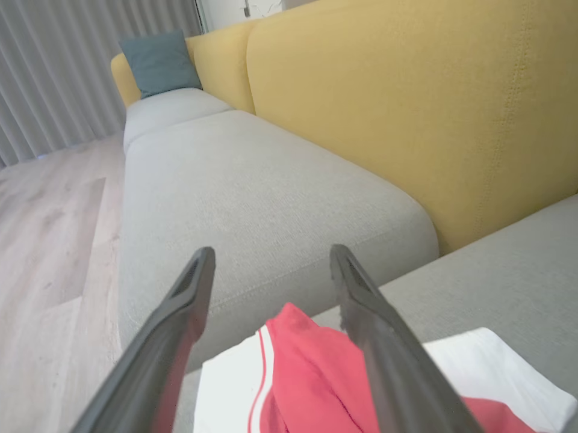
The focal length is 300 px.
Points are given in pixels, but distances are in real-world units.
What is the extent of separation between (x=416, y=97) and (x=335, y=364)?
0.48 meters

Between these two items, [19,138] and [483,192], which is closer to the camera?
[483,192]

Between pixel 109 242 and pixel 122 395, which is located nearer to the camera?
pixel 122 395

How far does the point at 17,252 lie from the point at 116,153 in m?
1.31

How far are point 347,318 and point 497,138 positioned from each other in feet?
1.59

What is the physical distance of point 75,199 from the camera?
1.66 m

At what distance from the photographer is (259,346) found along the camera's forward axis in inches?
11.59

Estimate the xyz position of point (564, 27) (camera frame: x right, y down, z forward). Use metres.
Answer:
(0.346, -0.237, 0.377)

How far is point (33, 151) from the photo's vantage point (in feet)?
8.89

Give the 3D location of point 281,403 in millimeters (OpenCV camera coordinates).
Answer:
(-5, 139, 210)

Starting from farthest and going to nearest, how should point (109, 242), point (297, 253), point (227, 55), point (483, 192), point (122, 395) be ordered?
point (227, 55)
point (109, 242)
point (483, 192)
point (297, 253)
point (122, 395)

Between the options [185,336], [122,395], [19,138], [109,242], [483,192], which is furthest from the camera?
[19,138]

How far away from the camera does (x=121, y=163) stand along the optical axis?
6.878 feet

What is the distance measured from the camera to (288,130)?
0.98 meters

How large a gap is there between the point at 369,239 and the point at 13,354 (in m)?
1.04

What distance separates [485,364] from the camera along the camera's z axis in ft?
0.76

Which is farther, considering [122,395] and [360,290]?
[360,290]

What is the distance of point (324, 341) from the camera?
0.25m

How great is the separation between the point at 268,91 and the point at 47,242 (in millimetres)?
1212

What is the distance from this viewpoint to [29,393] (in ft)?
2.18

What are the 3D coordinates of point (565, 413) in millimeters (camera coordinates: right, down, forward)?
(194, 138, 199)

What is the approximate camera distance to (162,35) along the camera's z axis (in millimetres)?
2131

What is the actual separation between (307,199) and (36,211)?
1839 millimetres
